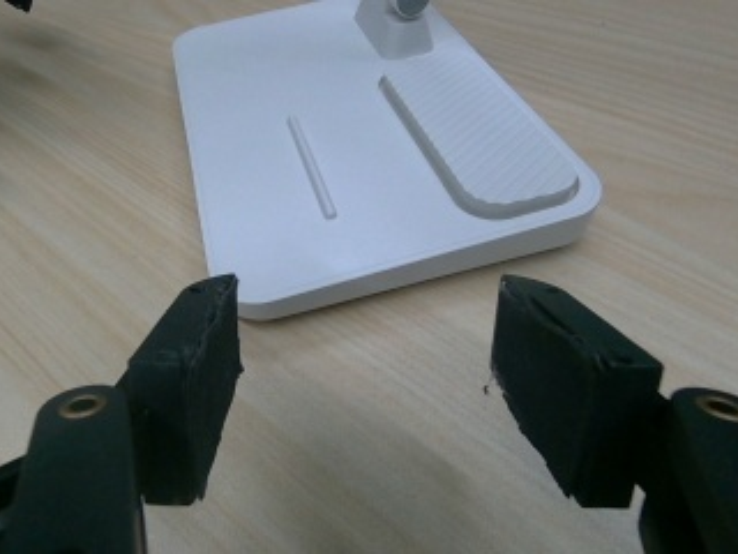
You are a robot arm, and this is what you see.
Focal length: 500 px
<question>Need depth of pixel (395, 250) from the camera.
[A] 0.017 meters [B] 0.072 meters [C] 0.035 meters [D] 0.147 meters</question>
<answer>D</answer>
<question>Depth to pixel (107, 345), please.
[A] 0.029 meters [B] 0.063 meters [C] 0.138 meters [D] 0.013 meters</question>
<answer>C</answer>
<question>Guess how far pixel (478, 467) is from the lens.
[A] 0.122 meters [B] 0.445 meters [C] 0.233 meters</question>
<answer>A</answer>
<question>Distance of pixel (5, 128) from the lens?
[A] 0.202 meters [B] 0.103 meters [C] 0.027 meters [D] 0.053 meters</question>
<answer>A</answer>
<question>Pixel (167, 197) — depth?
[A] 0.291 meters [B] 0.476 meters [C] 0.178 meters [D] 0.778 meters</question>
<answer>C</answer>
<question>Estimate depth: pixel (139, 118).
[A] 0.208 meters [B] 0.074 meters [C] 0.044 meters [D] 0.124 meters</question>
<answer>A</answer>
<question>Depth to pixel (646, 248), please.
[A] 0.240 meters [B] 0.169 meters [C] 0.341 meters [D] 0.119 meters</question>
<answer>B</answer>
